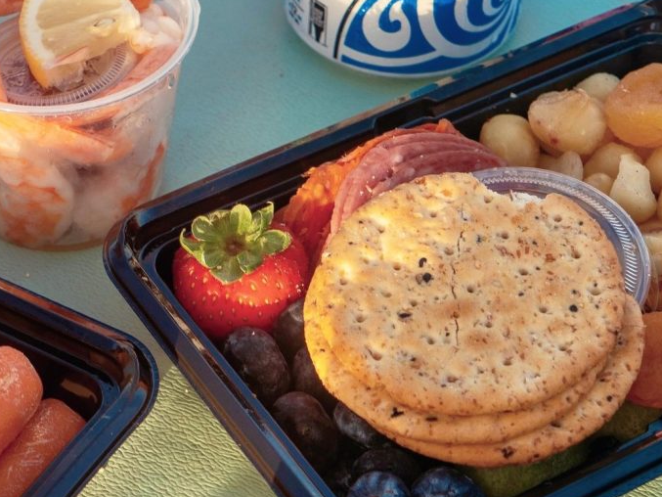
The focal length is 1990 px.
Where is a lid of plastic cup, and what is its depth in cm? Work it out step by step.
Position in the image: (594, 206)
Endpoints: (486, 168), (650, 264)
Span in the image = √((650 − 486)² + (264 − 168)²) = 190 px
Physical span ≈ 4.4 cm
Distance = focal length × physical span / span in the image = 1990 × 4.4 / 190 = 46.1 cm
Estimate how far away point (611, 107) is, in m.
0.485
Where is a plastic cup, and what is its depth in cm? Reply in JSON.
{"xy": [58, 132], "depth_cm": 47.1}
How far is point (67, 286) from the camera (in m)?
0.507
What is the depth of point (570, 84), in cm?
50.5
